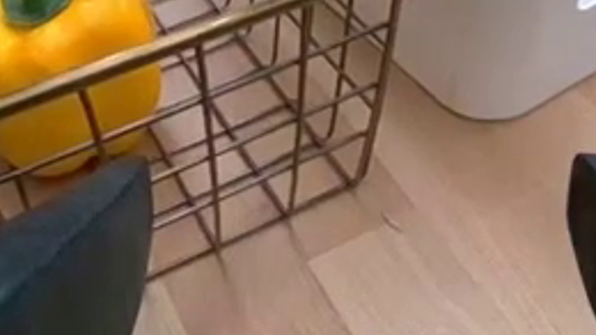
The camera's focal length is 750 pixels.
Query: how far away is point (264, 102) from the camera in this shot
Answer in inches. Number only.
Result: 12.8
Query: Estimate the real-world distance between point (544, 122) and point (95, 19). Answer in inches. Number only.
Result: 7.2
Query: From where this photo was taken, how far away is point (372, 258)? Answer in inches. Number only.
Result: 10.7
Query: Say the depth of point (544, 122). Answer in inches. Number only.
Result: 12.2
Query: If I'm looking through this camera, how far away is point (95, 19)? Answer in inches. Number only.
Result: 10.0
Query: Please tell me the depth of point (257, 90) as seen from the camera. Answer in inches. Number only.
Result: 13.0
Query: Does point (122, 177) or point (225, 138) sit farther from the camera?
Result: point (225, 138)
